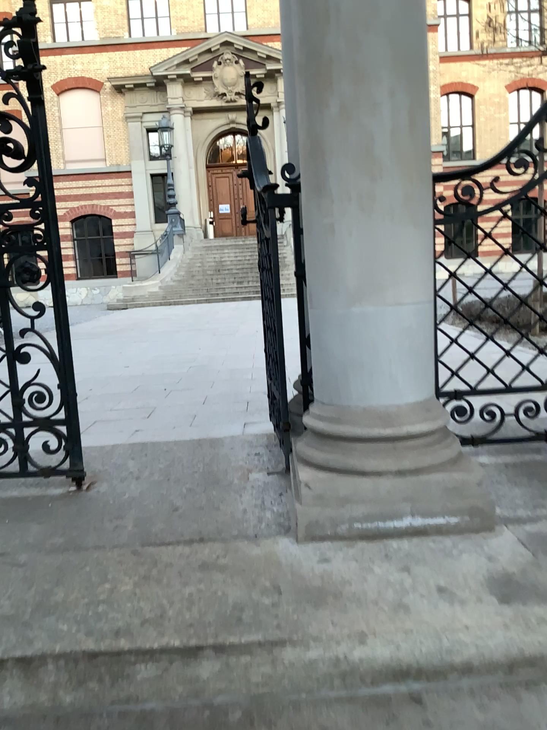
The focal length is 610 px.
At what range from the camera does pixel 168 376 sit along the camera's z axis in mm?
4559

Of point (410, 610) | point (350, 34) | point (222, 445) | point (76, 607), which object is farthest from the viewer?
point (222, 445)

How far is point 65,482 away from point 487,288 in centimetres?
178

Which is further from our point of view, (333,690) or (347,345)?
(347,345)

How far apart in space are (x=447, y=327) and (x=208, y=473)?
3.57ft

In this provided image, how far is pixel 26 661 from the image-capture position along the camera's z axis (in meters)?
1.29

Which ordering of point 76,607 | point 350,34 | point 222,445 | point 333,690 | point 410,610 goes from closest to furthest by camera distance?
point 333,690, point 410,610, point 76,607, point 350,34, point 222,445

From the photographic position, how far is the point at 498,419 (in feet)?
7.83

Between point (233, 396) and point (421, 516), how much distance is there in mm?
2341

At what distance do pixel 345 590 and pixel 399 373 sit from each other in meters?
0.62

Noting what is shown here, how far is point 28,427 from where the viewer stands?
2348 millimetres

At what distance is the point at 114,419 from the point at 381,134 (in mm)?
2502

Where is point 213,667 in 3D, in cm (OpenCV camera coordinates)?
(-12, 64, 125)

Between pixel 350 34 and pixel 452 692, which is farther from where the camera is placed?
pixel 350 34

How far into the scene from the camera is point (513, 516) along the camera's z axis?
5.90 feet

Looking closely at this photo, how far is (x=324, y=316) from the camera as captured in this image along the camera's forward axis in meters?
1.80

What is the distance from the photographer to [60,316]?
2.25m

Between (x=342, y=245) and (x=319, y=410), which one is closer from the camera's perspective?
(x=342, y=245)

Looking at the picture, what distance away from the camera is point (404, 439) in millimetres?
1767

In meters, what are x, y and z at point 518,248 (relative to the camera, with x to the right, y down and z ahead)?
(0.92, -0.40, 2.26)

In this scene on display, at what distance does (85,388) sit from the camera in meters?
4.44

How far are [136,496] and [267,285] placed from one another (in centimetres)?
91

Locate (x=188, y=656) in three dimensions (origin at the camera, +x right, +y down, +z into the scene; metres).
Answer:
(-0.18, 0.64, 1.29)
